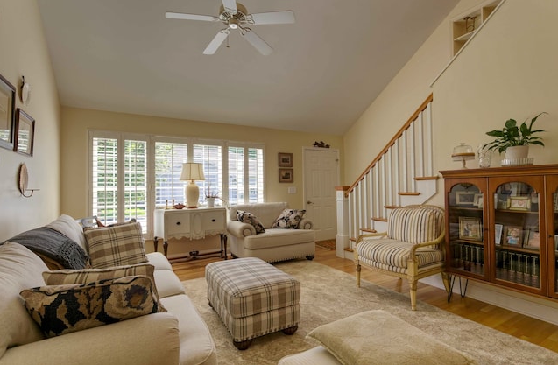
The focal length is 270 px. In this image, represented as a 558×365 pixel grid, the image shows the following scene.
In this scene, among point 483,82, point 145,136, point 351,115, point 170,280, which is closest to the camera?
point 170,280

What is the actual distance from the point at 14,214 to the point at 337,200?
149 inches

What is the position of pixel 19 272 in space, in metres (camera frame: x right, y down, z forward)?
(-1.07, 0.37, 1.13)

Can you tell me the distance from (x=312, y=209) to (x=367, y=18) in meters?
3.53

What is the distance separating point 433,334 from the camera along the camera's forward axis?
2129 mm

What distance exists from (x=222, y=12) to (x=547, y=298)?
3.49m

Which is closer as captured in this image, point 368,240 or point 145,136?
point 368,240

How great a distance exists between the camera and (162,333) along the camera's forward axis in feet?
3.19

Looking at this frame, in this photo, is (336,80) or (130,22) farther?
(336,80)

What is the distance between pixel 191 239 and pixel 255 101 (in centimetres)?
252

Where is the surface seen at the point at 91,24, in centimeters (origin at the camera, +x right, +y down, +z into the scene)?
(-201, -169, 293)

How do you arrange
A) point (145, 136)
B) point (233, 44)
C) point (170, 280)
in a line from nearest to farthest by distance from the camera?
point (170, 280) < point (233, 44) < point (145, 136)

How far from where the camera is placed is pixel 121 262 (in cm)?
234

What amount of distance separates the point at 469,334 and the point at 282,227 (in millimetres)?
2837

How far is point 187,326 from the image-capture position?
4.47 feet

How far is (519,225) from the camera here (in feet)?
7.77

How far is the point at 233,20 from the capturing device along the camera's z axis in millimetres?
2394

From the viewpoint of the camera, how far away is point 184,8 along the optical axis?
9.77 feet

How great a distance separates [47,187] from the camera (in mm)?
3030

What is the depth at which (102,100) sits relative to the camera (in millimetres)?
3879

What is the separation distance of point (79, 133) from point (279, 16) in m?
3.31

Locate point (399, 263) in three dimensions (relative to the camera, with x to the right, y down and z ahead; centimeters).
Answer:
(117, 79, 266)

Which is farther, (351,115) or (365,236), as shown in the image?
(351,115)
